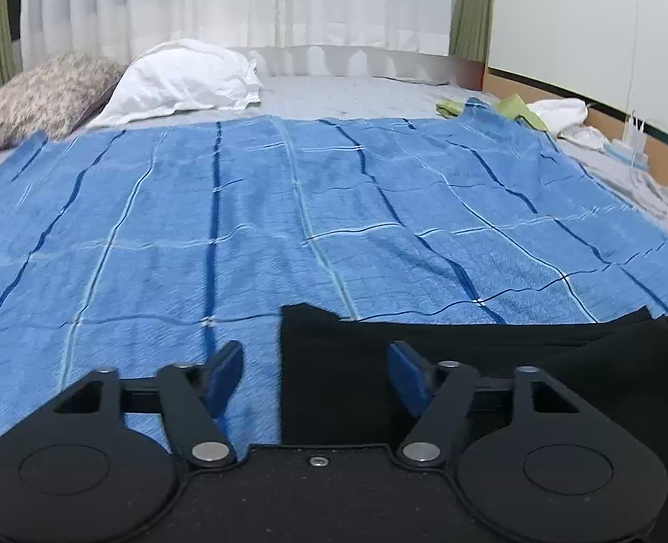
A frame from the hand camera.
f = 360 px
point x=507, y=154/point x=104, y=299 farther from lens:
Point x=507, y=154
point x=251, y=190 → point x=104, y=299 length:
21.5 centimeters
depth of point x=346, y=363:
21.0 centimeters
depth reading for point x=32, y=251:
28.6 centimeters
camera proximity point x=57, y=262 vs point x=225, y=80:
Point x=57, y=262
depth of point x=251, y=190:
40.3 centimeters
